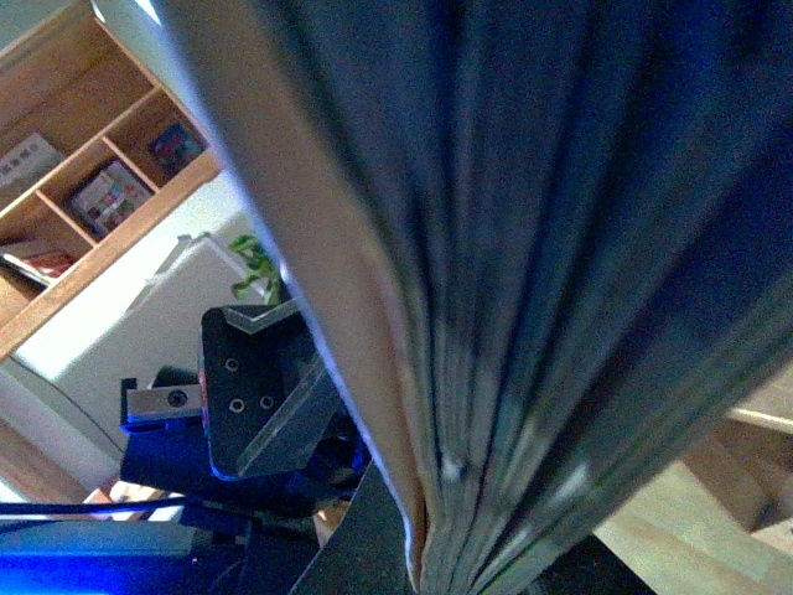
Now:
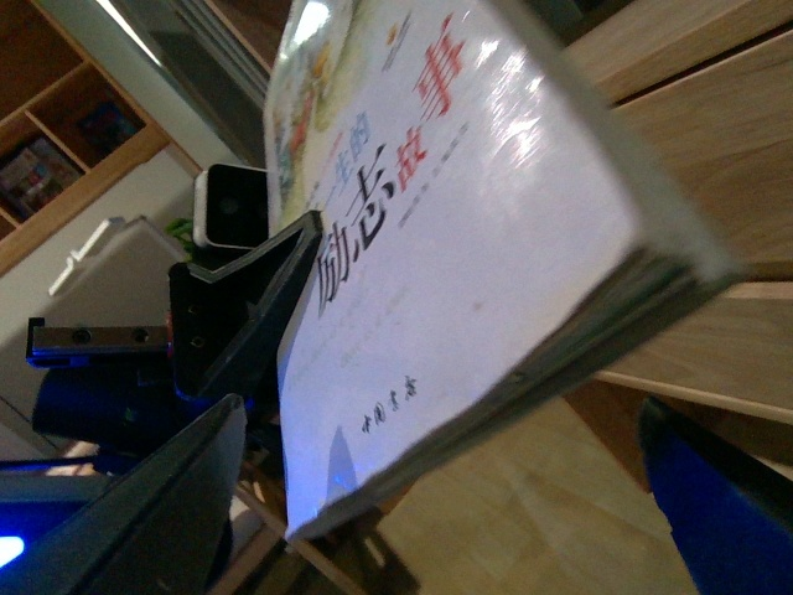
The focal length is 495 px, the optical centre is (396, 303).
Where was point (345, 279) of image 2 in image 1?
moved
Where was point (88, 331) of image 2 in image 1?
[184, 392]
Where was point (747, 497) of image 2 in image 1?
on the gripper
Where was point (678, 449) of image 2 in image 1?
on the gripper
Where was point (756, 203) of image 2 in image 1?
out of view
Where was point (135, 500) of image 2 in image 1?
on the gripper
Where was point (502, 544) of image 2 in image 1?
hidden
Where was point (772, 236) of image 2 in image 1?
out of view
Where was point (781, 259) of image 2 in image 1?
out of view
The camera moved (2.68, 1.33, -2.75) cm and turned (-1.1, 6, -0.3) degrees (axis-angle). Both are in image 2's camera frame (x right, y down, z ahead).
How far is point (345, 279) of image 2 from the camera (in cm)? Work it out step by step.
In image 1: it moved, so can't triangulate
Depth by eye ≈ 13.9 cm
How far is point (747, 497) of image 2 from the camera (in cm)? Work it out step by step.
In image 1: it moves with the camera, so can't triangulate
Depth by eye ≈ 7.2 cm
